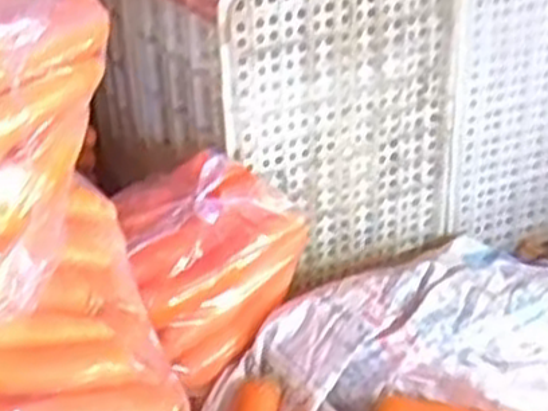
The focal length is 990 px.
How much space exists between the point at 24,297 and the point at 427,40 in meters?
0.821

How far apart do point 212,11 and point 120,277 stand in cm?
53.3

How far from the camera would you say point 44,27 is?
0.797m

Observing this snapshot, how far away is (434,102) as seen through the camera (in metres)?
1.485

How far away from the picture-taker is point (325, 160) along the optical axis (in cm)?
144.3

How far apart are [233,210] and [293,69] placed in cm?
25.7

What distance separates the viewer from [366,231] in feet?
4.983

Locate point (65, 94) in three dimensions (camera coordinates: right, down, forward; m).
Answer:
(-0.177, -0.094, 0.843)

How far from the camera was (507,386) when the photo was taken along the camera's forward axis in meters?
1.185

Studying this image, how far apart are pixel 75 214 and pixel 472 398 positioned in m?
0.558

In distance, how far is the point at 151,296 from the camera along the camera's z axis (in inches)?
45.71

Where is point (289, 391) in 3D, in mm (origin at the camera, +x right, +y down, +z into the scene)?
(18, 220, 1164)

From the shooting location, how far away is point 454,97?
1.499 metres

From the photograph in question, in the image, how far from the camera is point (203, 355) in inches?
46.67

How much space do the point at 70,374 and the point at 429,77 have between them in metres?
0.828

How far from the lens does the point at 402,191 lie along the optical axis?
1527mm

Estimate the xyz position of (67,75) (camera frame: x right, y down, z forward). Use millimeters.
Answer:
(-175, -109, 844)
